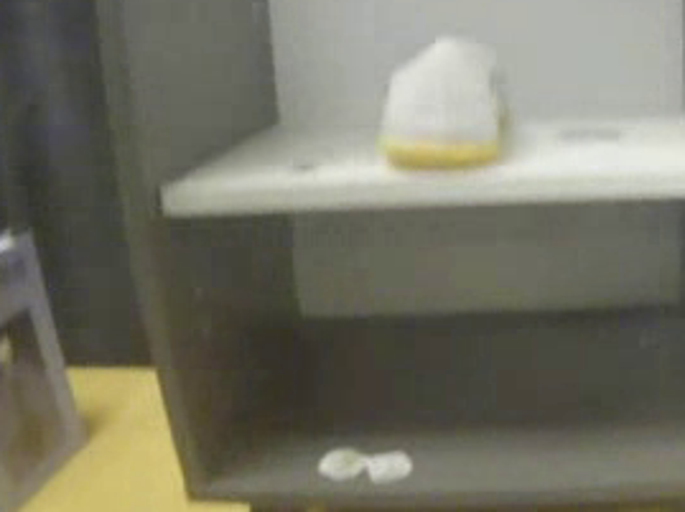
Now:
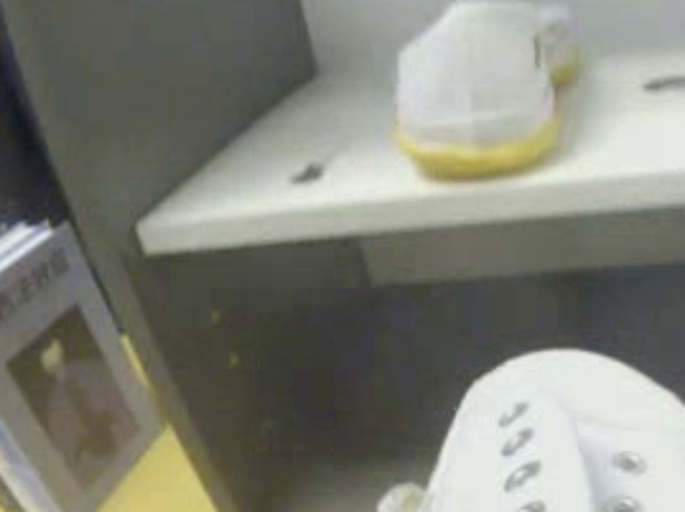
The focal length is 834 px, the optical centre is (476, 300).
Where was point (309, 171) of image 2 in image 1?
[302, 166]
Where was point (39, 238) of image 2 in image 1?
[1, 244]
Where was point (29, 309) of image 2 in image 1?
out of view
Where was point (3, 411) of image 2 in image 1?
out of view
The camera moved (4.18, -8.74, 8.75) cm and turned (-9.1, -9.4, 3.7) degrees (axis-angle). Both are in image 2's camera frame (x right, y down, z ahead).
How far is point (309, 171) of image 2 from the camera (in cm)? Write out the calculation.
Same point in image 1: (302, 166)
Lens distortion: too large to triangulate
Depth by eye ≈ 36.4 cm
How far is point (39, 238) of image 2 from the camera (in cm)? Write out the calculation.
Same point in image 1: (1, 244)
Lens distortion: too large to triangulate
Depth by eye ≈ 59.3 cm
